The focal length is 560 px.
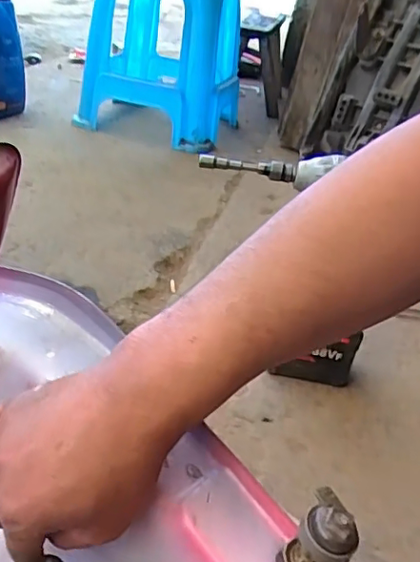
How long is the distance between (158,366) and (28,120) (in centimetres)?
135.8

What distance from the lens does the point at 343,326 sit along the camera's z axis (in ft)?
1.04

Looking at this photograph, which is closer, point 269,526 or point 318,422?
point 269,526

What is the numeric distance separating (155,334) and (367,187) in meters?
0.14

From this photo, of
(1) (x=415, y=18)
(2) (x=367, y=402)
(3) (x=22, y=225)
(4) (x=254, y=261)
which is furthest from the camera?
(1) (x=415, y=18)

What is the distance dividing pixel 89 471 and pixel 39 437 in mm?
34

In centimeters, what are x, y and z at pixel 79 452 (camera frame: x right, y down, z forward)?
(-6.7, 8.8, 28.6)

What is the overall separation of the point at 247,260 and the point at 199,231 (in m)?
0.80

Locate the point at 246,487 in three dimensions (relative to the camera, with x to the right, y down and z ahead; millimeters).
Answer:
(21, 121, 331)

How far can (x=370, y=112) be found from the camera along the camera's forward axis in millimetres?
1178

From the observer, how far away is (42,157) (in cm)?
125.4

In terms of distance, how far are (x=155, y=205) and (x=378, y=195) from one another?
89.4cm

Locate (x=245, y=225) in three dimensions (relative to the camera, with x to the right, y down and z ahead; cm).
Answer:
(7.0, -11.1, 113.5)

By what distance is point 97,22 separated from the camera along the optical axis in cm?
140.9

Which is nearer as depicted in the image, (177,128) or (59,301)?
(59,301)

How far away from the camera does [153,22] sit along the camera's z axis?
65.14 inches

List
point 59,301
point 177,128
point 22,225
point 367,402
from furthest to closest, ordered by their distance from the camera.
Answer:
1. point 177,128
2. point 22,225
3. point 367,402
4. point 59,301

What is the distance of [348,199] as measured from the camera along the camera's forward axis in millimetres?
295

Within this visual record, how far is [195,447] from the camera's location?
347 millimetres

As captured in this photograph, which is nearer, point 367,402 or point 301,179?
point 301,179

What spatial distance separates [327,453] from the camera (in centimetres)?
63.7

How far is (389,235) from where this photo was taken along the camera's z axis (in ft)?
0.95

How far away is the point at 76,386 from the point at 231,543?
121mm
